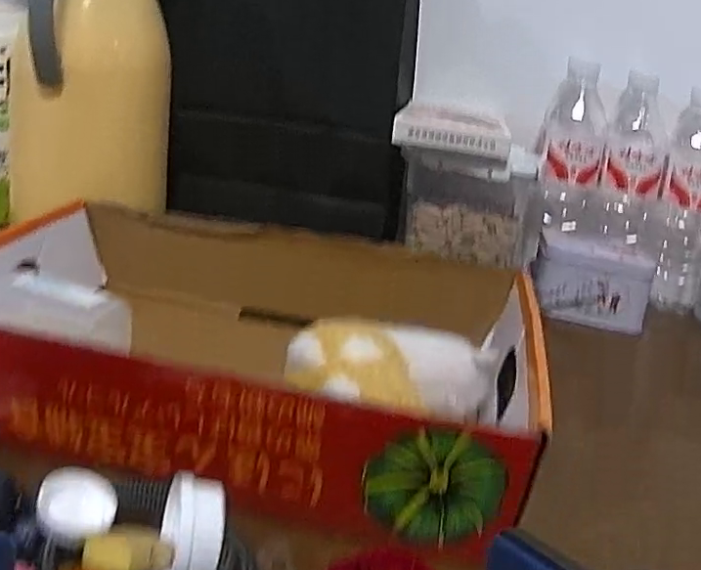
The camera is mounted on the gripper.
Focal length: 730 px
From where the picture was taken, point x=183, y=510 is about 23.8 cm away.
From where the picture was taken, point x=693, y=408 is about 48.6 cm away.
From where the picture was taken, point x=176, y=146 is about 68.0 cm away.
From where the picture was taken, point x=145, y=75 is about 55.2 cm away.
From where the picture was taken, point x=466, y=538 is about 29.1 cm away.
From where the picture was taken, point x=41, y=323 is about 33.4 cm away.
